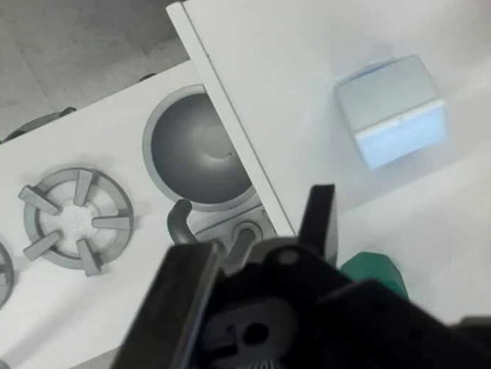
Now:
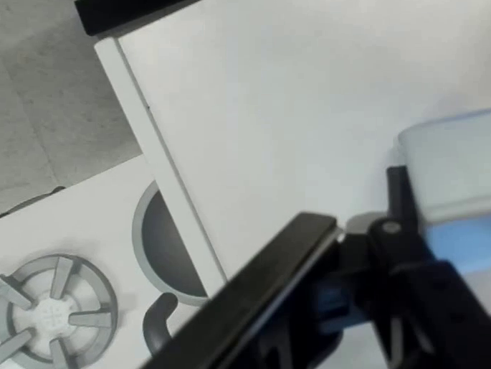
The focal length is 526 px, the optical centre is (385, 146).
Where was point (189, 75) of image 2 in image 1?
[238, 32]
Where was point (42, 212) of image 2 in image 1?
[59, 130]
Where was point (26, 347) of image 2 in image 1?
[54, 246]
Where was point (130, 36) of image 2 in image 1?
[192, 1]
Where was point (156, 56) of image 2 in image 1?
[213, 16]
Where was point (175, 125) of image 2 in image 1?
[228, 69]
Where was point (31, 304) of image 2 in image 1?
[57, 210]
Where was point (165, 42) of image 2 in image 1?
[219, 6]
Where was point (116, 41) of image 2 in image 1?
[182, 5]
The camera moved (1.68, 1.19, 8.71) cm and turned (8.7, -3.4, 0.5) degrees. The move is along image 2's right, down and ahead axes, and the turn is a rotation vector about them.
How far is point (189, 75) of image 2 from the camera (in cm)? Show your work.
In image 1: (238, 32)
Lens distortion: small
With the camera's turn undone = (238, 32) rotated by (-8.7, 3.4, -0.5) degrees = (273, 116)
Shift in x = 273 − 189 = 84 px
Pixels from centre = 273 − 385 = -112 px
Depth = (focal length × move right − pixels from centre × move ahead) ÷ shift = (526 × 1.68 − (-112) × 8.71) ÷ 84 = (883.68 − (-975.52)) ÷ 84 = 1859.2 ÷ 84 = 22.1 cm
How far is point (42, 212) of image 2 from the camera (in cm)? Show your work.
In image 1: (59, 130)
Lens distortion: small
With the camera's turn undone = (59, 130) rotated by (-8.7, 3.4, -0.5) degrees = (99, 212)
Shift in x = 99 − 42 = 57 px
Pixels from centre = 99 − 385 = -286 px
Depth = (focal length × move right − pixels from centre × move ahead) ÷ shift = (526 × 1.68 − (-286) × 8.71) ÷ 57 = (883.68 − (-2491.06)) ÷ 57 = 3374.74 ÷ 57 = 59.2 cm
